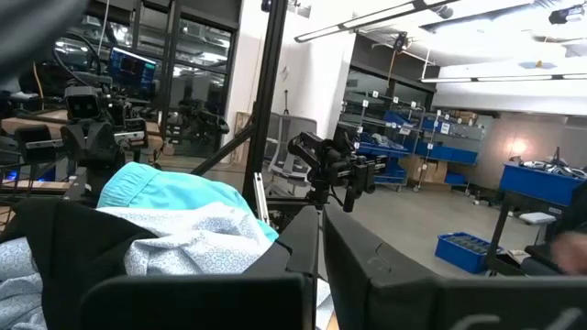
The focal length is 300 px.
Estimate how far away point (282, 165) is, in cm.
327.1
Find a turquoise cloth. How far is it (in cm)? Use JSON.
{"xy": [143, 187], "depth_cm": 44.1}
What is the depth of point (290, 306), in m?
0.04
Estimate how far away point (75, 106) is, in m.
0.64
